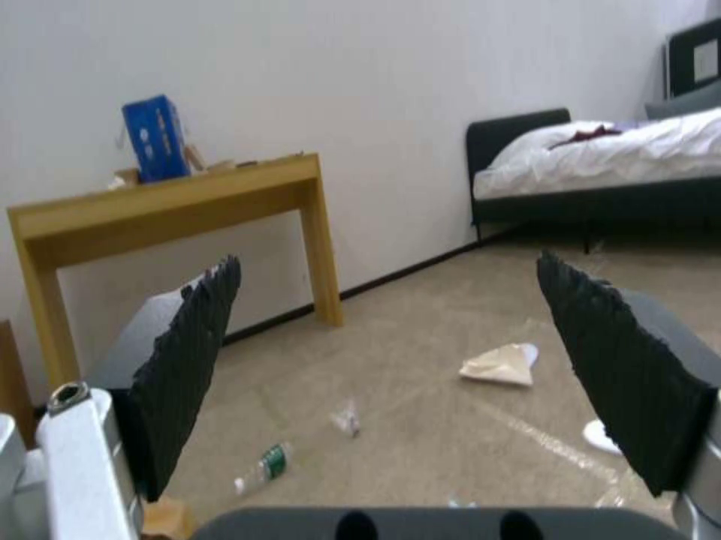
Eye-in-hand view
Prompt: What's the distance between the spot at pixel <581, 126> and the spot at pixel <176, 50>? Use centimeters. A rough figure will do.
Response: roughly 300cm

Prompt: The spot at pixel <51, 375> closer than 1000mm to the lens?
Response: no

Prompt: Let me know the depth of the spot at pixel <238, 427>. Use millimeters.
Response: Approximately 1384mm.

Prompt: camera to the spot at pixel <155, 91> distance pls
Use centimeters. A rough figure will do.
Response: About 207cm from the camera.

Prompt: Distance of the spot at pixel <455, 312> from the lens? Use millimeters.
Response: Roughly 1974mm from the viewpoint.

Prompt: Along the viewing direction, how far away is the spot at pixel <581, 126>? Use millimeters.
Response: Maybe 2975mm.

